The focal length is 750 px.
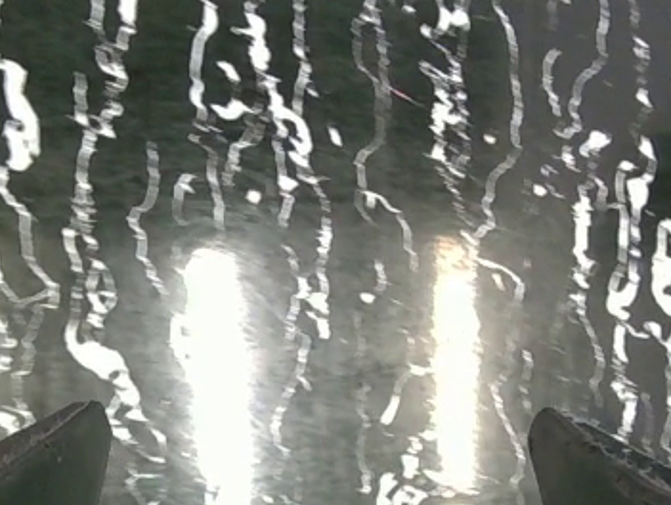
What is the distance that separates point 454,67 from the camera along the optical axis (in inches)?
18.21

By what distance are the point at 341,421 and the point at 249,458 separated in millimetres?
59

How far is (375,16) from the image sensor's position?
0.443 meters

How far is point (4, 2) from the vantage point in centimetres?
37.4

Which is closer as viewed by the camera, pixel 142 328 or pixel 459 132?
pixel 142 328

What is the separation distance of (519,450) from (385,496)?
10.0 centimetres

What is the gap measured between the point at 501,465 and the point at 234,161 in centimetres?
26.2

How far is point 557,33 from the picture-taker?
0.488 metres

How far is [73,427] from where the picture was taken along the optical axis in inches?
4.99

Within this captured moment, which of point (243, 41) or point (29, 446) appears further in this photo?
point (243, 41)

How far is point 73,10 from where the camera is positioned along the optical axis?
0.385 metres

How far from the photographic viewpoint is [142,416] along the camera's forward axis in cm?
40.1

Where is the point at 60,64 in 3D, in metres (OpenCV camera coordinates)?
(-0.139, -0.094, 0.384)

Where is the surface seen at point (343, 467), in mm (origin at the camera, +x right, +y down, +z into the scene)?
(5, 131, 444)

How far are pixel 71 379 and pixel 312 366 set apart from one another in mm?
135

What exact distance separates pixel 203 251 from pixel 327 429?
0.129 m

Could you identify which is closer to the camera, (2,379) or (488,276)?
(2,379)

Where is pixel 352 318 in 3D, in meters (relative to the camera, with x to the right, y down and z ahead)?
(0.010, 0.040, 0.443)

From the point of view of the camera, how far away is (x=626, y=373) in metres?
0.518

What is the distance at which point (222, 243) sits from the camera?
16.32 inches

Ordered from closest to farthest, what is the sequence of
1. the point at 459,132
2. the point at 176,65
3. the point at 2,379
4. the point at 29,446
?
the point at 29,446 < the point at 2,379 < the point at 176,65 < the point at 459,132

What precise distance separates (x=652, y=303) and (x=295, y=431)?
0.895ft

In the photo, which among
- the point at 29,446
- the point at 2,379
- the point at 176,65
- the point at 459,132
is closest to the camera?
the point at 29,446
